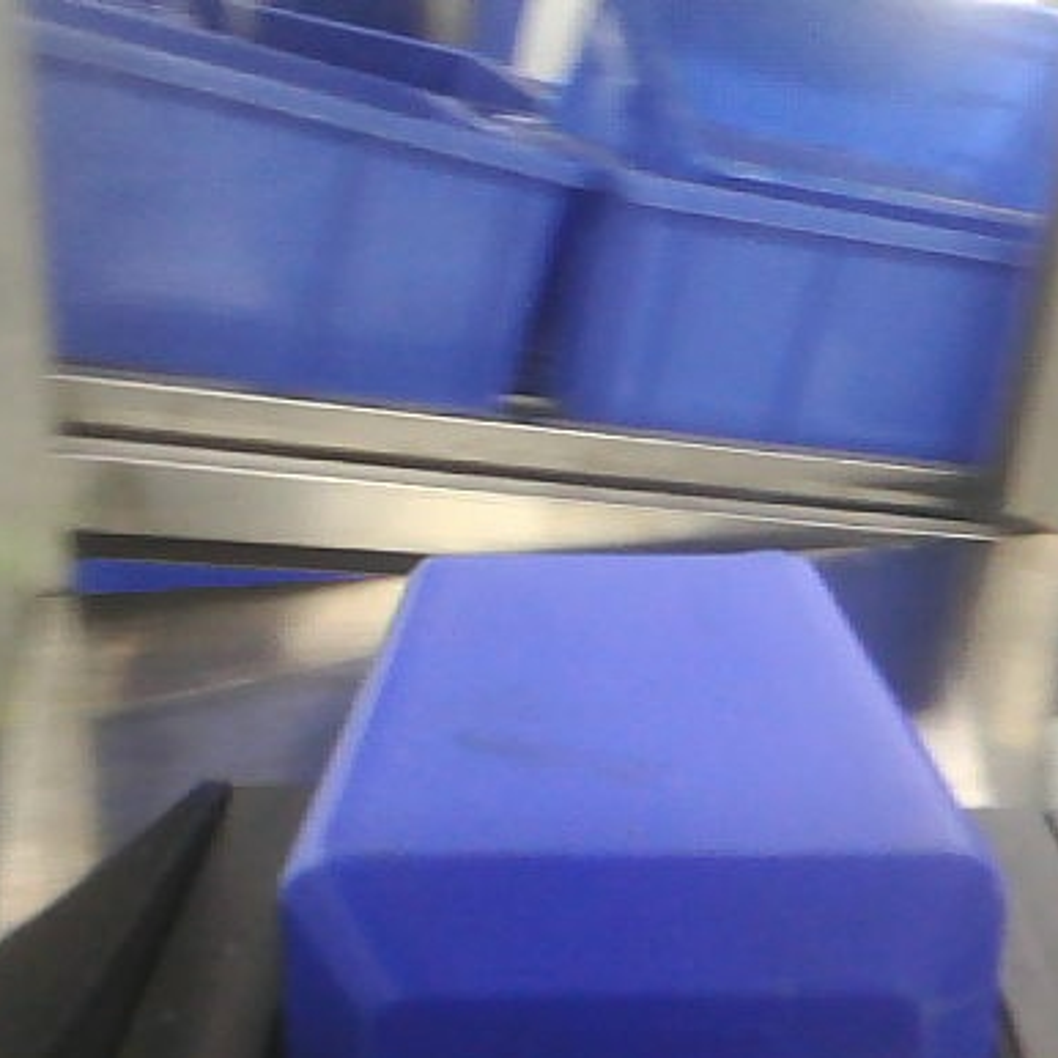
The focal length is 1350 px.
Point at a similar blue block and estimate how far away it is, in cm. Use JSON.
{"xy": [642, 916], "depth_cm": 7.6}
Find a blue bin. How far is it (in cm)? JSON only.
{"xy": [946, 97], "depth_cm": 113.9}
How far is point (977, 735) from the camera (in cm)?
60.8
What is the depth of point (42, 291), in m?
0.599
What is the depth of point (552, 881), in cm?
7.6
